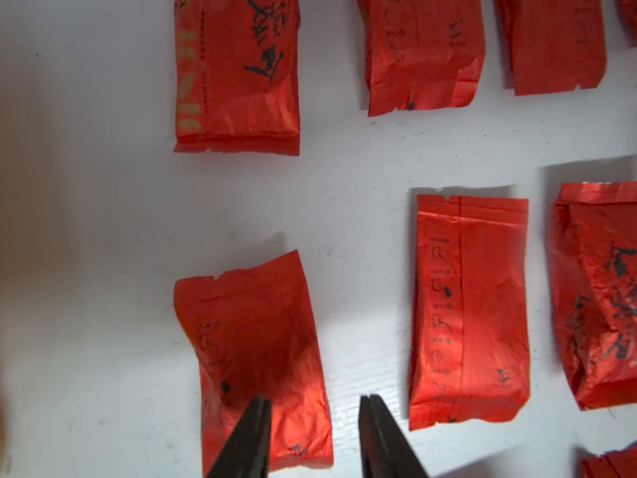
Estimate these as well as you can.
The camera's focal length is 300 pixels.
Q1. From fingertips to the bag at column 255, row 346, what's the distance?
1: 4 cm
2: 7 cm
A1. 1

